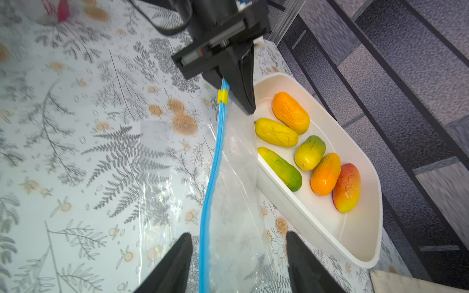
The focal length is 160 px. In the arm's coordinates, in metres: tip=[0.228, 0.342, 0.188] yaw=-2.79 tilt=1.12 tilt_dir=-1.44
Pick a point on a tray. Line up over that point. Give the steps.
Tray: pixel (292, 215)
Where the gripper would land: (186, 257)
Error right in the picture ≈ 0.169 m
Error up in the picture ≈ 0.062 m
Picture right, in the arm's axes = (cos(yaw), sin(yaw)) = (cos(-2.79), sin(-2.79)) = (-0.939, -0.344)
Picture up, in the arm's axes = (-sin(yaw), cos(yaw)) = (0.344, -0.939)
Move = error right · picture right + error up · picture up = 0.169 · (-0.939, -0.344) + 0.062 · (0.344, -0.939) = (-0.137, -0.116) m
Goal = tip + move = (0.228, 0.342) + (-0.137, -0.116) = (0.091, 0.226) m
Distance to move = √((-0.137)² + (-0.116)²) = 0.180 m
Already lined up (within 0.02 m)? 0.180 ≥ 0.02, so no
